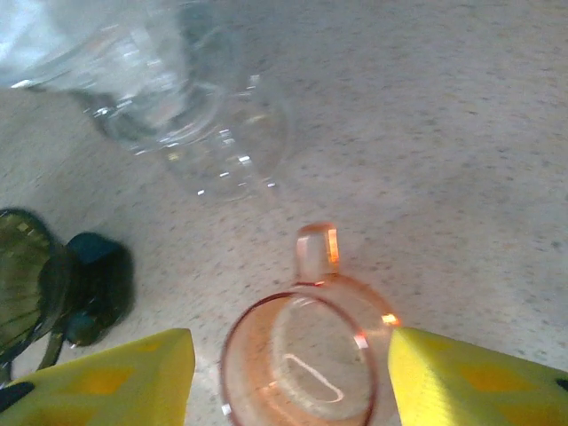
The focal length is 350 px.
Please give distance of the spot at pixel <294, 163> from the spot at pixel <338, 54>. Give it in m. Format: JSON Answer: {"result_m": 0.10}
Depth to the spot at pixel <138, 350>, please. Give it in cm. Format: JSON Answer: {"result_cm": 8}
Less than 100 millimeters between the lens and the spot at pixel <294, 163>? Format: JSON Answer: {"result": false}
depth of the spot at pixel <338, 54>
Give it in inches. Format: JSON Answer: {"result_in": 11}
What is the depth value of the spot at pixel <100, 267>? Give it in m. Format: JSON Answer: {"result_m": 0.29}
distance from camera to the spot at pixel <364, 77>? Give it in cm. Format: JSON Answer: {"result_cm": 27}
